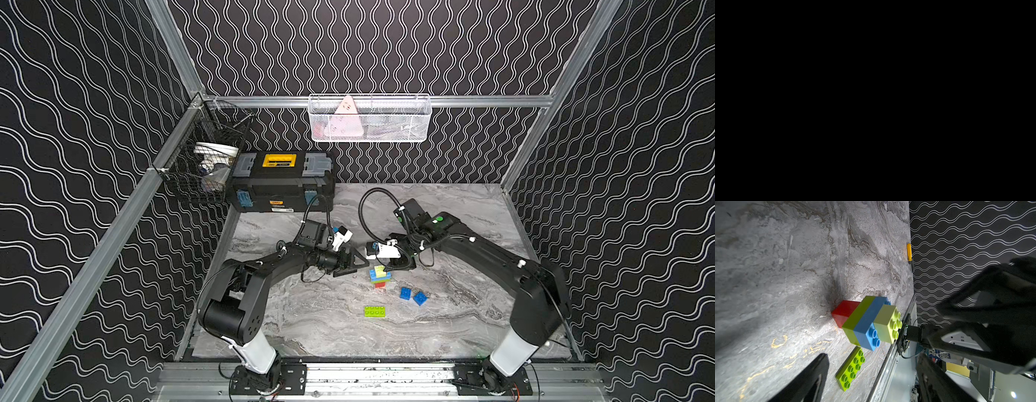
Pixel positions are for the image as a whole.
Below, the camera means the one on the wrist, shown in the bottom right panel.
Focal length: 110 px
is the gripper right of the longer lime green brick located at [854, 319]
Yes
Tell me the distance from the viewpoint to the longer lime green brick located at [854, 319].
145 millimetres
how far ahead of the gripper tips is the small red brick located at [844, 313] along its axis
76 millimetres
